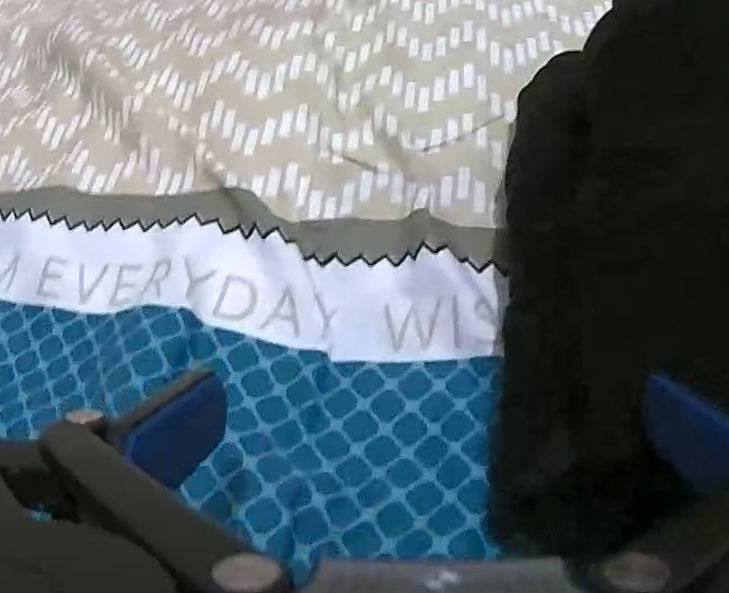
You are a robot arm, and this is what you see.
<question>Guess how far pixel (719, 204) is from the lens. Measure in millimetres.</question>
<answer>roughly 155 millimeters</answer>
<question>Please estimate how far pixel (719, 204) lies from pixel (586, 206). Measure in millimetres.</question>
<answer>roughly 39 millimeters</answer>
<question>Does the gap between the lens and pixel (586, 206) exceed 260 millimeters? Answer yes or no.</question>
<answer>no</answer>
